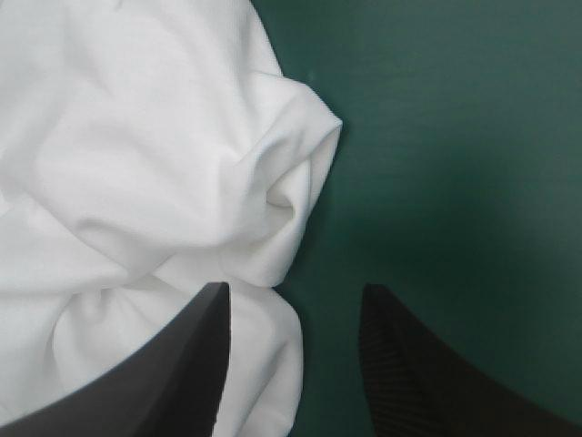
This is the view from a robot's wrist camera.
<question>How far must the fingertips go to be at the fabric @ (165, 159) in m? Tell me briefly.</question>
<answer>Straight-line range from the fingertips to the fabric @ (165, 159): 0.087 m.</answer>
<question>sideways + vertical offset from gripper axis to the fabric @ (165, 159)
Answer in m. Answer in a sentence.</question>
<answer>The sideways and vertical offset from the gripper's axis to the fabric @ (165, 159) is 0.050 m left and 0.025 m up.</answer>
